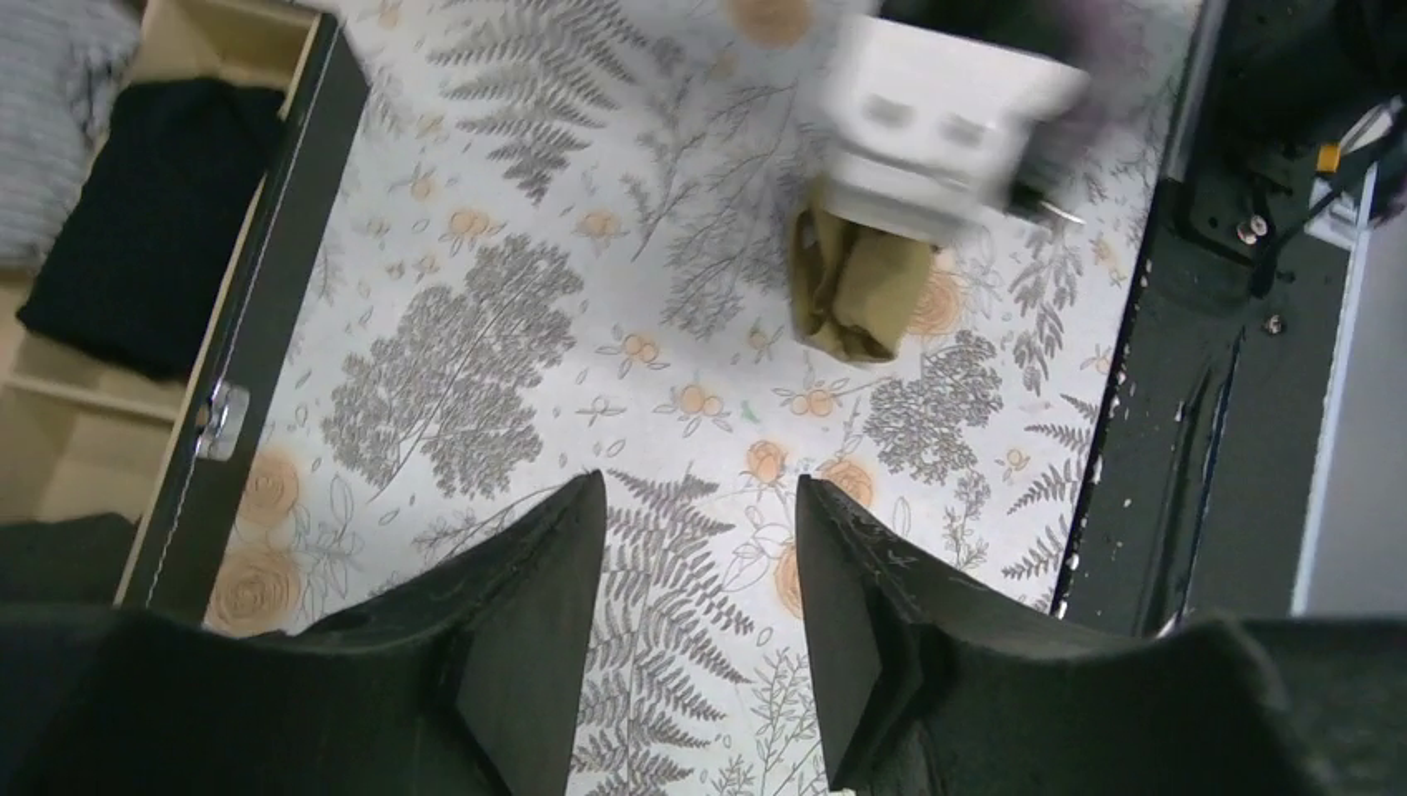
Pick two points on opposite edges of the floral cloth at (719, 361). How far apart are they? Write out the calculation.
Physical size ≈ 37.4 cm
Opposite edges: (315, 276), (1089, 440)
Size in pixels = √((1089 - 315)² + (440 - 276)²) = 791 px
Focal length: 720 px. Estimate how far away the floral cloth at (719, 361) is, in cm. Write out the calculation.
Depth = focal length × physical size / size in pixels = 720 × 37.4 / 791 = 34.0 cm
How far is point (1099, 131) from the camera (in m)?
0.39
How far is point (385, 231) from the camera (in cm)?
31.8
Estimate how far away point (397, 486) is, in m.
0.30
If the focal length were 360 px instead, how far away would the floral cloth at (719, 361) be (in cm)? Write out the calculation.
Depth = focal length × physical size / size in pixels = 360 × 37.4 / 791 = 17.0 cm
